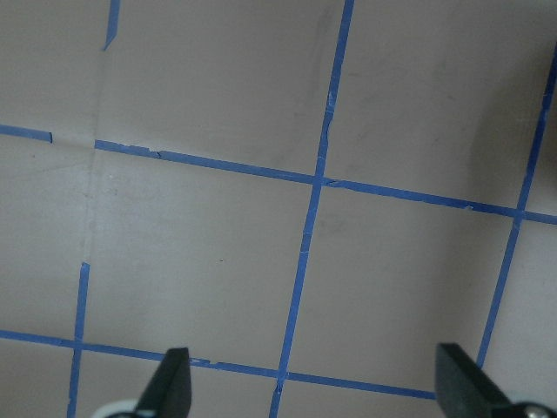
The photo places the spot at pixel x=462, y=186 at a depth of 46 cm.
The distance separating the spot at pixel x=362, y=43 and the spot at pixel x=462, y=186 is roughly 20 cm.
The distance separating the spot at pixel x=353, y=295 and the spot at pixel x=237, y=269 is roughly 14 cm.
The spot at pixel x=353, y=295 lies at roughly 48 cm from the camera.
From the lens, the spot at pixel x=73, y=379 is about 49 cm away.
The spot at pixel x=237, y=269 appears at a camera distance of 47 cm.
The real-world distance between the spot at pixel x=292, y=48 and the spot at pixel x=488, y=322 is approximately 40 cm.
